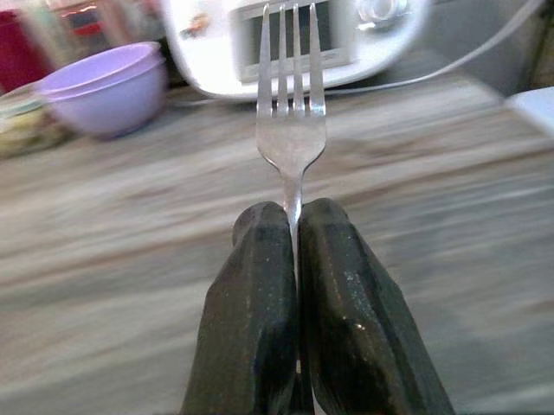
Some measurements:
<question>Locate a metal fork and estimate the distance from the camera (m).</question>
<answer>(x=292, y=138), 0.118 m</answer>
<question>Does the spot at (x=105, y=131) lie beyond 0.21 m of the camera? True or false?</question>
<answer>True.</answer>
